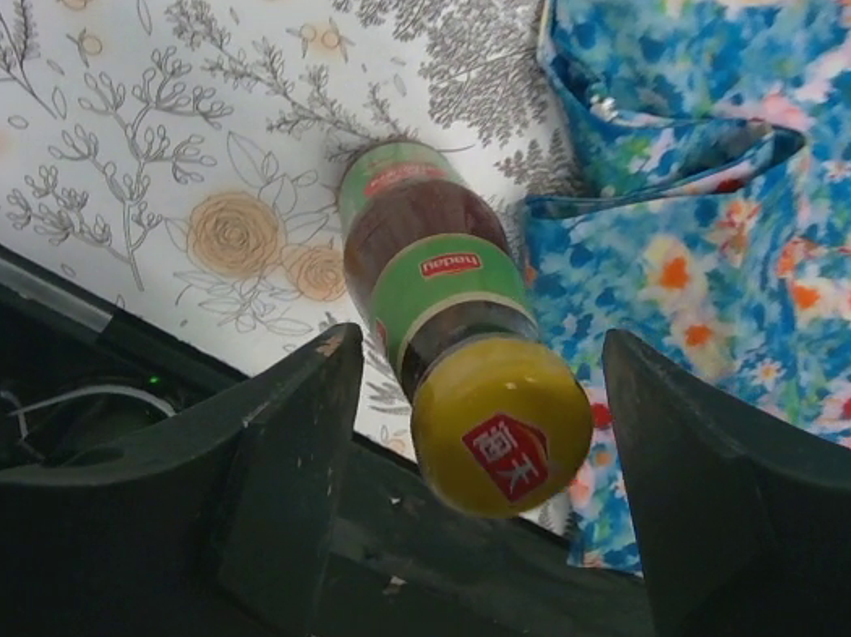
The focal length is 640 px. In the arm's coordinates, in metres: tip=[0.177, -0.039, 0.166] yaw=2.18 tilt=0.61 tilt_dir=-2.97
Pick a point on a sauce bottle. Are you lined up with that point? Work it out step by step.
Sauce bottle: pixel (501, 409)
Spot straight below the gripper: (480, 342)
Gap right in the picture ≈ -0.007 m, after correcting for the viewing angle (in raw pixels, the point is right of the landing spot)
Gap up in the picture ≈ 0.007 m, after correcting for the viewing angle (in raw pixels, the point is below the landing spot)
Picture right, in the arm's axes = (cos(yaw), sin(yaw)) = (cos(2.18), sin(2.18)) = (-0.572, 0.820)
Picture up, in the arm's axes = (-sin(yaw), cos(yaw)) = (-0.820, -0.572)
Move = gap right × picture right + gap up × picture up = -0.007 × (-0.572, 0.820) + 0.007 × (-0.820, -0.572) = (-0.002, -0.010) m
New position = tip + move = (0.177, -0.039) + (-0.002, -0.010) = (0.175, -0.049) m
Length of the move = √((-0.002)² + (-0.010)²) = 0.010 m
Lined up (within 0.02 m)? 0.010 < 0.02, so yes
